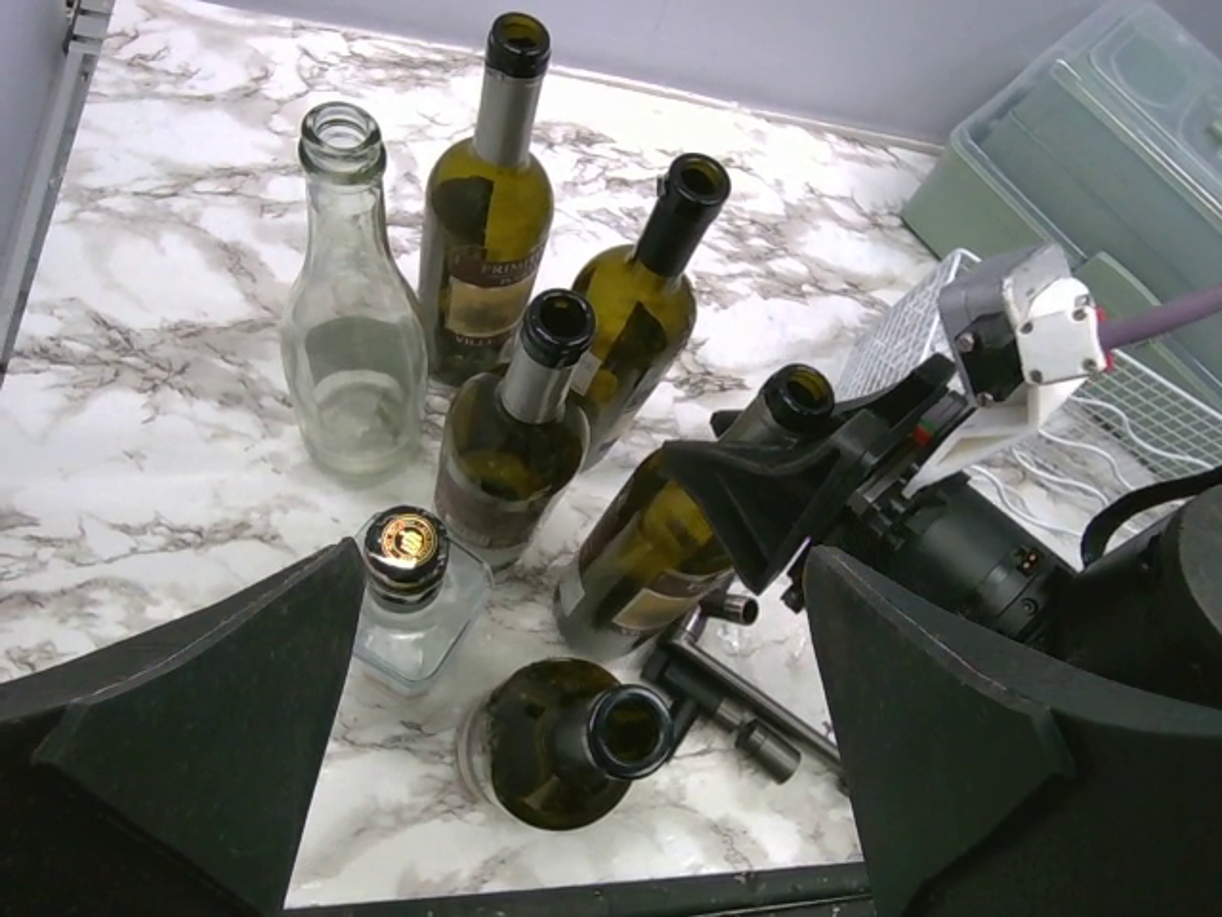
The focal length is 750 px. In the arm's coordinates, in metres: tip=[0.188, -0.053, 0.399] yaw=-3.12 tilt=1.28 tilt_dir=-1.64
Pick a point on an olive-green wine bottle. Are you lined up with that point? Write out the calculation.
Olive-green wine bottle: at (489, 190)
Going straight down, the gripper lands at: (448, 716)
Gap right in the picture ≈ -0.013 m (measured parallel to the ground, though from here the point appears right of the landing spot)
Gap up in the picture ≈ 0.255 m
Picture right, in the arm's axes = (cos(yaw), sin(yaw)) = (cos(-3.12), sin(-3.12)) = (-1.000, -0.022)
Picture up, in the arm's axes = (-sin(yaw), cos(yaw)) = (0.022, -1.000)
Move = gap right × picture right + gap up × picture up = -0.013 × (-1.000, -0.022) + 0.255 × (0.022, -1.000) = (0.019, -0.255) m
Goal = tip + move = (0.188, -0.053) + (0.019, -0.255) = (0.207, -0.308) m
Length of the move = √(0.019² + (-0.255)²) = 0.256 m
Lined up (within 0.02 m)? 0.256 ≥ 0.02, so no
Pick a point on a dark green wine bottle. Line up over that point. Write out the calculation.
Dark green wine bottle: at (558, 744)
Going straight down, the gripper lands at: (448, 716)
Gap right in the picture ≈ 0.026 m
Gap up in the picture ≈ -0.028 m
Picture right, in the arm's axes = (cos(yaw), sin(yaw)) = (cos(-3.12), sin(-3.12)) = (-1.000, -0.022)
Picture up, in the arm's axes = (-sin(yaw), cos(yaw)) = (0.022, -1.000)
Move = gap right × picture right + gap up × picture up = 0.026 × (-1.000, -0.022) + (-0.028) × (0.022, -1.000) = (-0.027, 0.027) m
Goal = tip + move = (0.188, -0.053) + (-0.027, 0.027) = (0.161, -0.026) m
Length of the move = √((-0.027)² + 0.027²) = 0.038 m
Lined up to begin with (within 0.02 m)? 0.038 ≥ 0.02, so no
